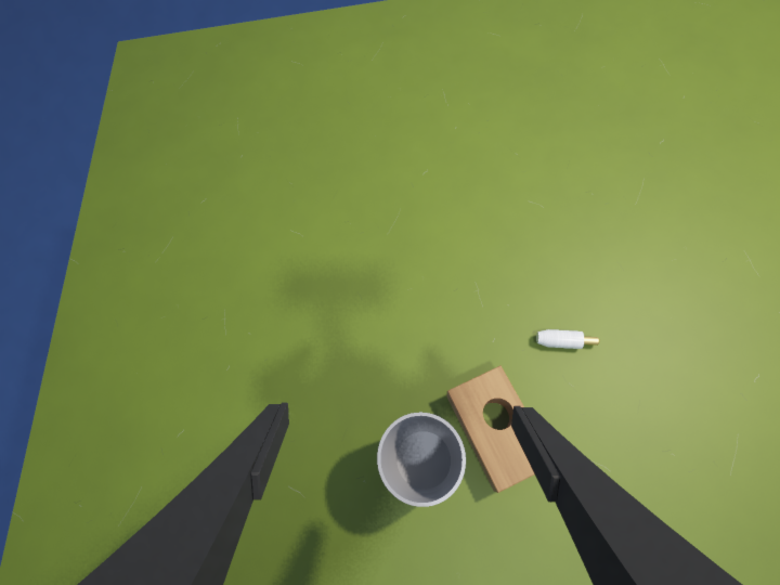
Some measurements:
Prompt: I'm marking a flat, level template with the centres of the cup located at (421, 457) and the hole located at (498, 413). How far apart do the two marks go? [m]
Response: approximately 0.053m

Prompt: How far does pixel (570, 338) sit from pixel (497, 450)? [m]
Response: approximately 0.088m

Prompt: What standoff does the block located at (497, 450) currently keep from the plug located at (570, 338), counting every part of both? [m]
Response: approximately 0.033m

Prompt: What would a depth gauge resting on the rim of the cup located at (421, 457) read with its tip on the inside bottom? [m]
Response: approximately 0.049m

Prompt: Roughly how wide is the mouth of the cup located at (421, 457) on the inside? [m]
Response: approximately 0.042m

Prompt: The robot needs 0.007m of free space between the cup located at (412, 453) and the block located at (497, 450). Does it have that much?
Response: yep

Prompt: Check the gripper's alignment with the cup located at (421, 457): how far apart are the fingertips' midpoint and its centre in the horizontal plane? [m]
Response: approximately 0.012m

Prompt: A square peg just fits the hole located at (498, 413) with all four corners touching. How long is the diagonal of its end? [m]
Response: approximately 0.019m

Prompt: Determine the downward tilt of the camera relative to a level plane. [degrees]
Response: approximately 67 deg

